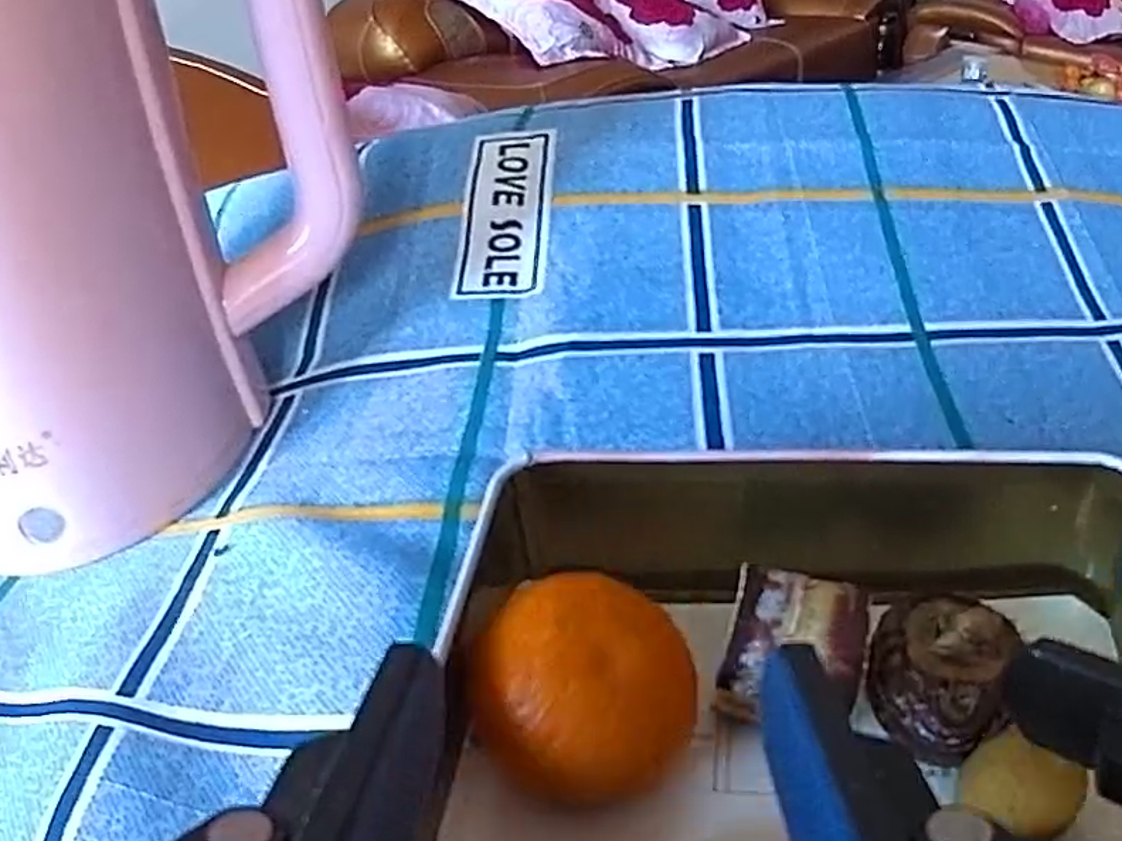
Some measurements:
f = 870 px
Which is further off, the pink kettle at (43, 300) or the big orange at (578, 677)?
Looks like the pink kettle.
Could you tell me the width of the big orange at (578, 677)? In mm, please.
Just about 44 mm.
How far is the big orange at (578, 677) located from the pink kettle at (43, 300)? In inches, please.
It's about 7.5 in.
